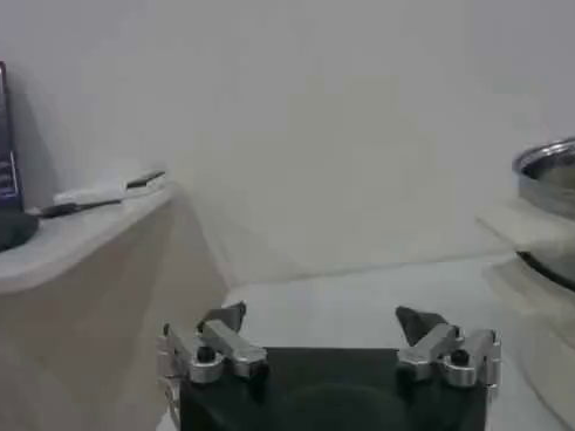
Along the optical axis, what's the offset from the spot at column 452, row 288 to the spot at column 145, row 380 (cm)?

The spot at column 145, row 380 is 24.9 cm farther back.

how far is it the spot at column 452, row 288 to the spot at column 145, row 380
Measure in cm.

I'd say 64.3 cm.

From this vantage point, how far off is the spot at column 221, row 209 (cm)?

It's about 69.2 cm away.

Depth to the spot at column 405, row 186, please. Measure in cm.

Roughly 63.6 cm.

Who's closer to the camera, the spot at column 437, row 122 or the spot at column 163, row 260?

Should be the spot at column 437, row 122.

